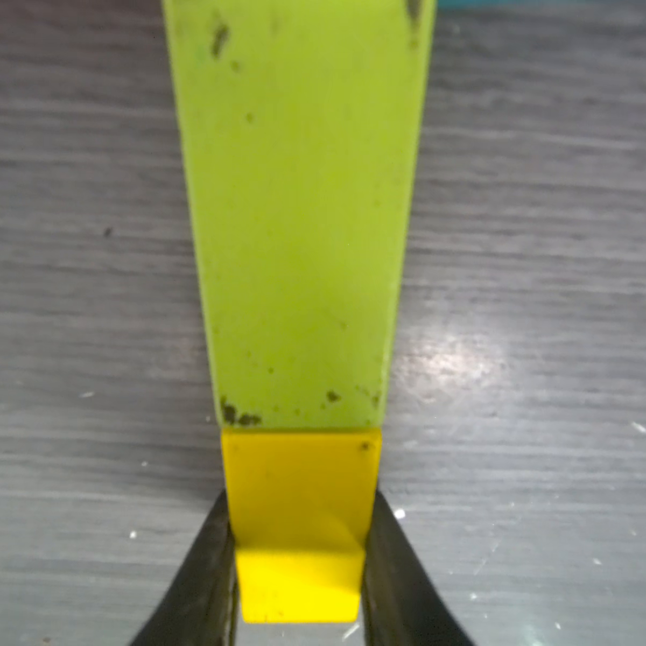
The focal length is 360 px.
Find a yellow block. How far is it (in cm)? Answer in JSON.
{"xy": [300, 476], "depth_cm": 7.1}
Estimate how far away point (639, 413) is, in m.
0.081
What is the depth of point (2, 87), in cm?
5.4
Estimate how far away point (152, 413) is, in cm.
8.1
